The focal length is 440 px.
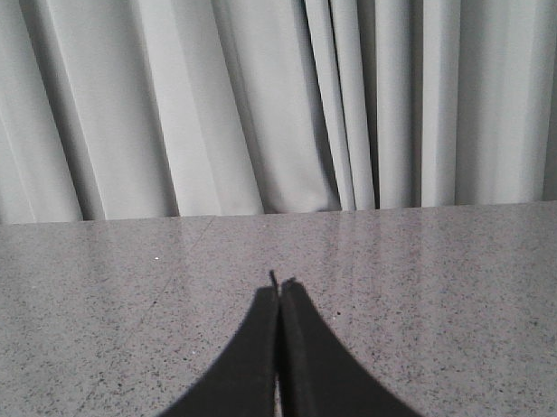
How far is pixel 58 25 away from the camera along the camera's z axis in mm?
595

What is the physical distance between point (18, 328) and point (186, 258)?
7.18 inches

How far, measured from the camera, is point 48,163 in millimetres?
687

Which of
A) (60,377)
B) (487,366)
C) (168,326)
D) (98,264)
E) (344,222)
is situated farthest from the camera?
(344,222)

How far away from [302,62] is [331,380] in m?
0.572

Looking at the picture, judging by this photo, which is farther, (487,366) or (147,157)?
(147,157)

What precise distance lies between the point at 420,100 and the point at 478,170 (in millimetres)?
133

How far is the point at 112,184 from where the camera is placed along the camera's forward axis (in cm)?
68.9

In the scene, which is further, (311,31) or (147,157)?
(147,157)

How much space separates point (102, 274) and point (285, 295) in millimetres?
465

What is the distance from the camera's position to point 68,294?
0.482m

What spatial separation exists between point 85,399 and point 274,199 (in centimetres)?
41.6

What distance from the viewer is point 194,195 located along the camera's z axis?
0.680 m

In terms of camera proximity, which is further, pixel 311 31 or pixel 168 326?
pixel 311 31

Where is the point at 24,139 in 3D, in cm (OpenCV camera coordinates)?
(-38.0, -10.4, 67.1)

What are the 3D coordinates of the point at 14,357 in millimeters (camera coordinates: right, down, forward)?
(-223, 127, 384)

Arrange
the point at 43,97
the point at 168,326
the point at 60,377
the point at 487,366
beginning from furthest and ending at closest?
the point at 43,97 > the point at 168,326 > the point at 60,377 > the point at 487,366

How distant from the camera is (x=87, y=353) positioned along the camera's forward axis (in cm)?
38.0

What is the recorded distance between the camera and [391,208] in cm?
62.4

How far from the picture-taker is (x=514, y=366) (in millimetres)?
318

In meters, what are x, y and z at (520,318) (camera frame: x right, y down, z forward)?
(0.199, 0.090, 0.368)

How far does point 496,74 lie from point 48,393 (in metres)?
0.600

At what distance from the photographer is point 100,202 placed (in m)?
0.720
